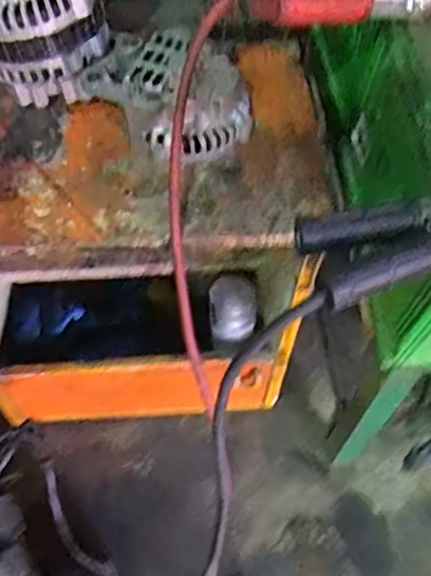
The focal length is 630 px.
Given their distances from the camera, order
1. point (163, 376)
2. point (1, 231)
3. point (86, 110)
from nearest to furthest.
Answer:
1. point (1, 231)
2. point (86, 110)
3. point (163, 376)

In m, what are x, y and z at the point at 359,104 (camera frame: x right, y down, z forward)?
(0.160, -0.204, 0.701)

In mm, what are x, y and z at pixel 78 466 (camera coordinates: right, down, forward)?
(-210, 275, 955)

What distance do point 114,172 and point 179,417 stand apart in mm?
482

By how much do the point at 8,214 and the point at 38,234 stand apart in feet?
0.128

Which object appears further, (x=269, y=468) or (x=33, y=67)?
(x=269, y=468)

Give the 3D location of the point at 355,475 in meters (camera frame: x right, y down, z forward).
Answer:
(0.218, 0.291, 0.958)

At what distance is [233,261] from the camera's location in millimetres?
930

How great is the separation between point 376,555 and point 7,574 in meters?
0.557

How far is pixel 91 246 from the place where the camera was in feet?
1.976

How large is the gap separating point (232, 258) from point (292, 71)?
0.281 m

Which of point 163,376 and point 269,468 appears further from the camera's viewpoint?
point 269,468

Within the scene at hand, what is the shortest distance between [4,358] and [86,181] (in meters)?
0.373

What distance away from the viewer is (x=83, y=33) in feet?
2.012

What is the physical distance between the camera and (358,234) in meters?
0.442

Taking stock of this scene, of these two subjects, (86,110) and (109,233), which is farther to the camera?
(86,110)

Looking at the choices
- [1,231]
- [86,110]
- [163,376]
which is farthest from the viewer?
[163,376]

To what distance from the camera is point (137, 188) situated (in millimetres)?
643

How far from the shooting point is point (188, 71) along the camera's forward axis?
0.591m

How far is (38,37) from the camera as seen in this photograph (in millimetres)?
588

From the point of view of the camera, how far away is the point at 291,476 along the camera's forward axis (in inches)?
37.96

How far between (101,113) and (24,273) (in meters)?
0.308

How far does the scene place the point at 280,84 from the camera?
0.733 metres
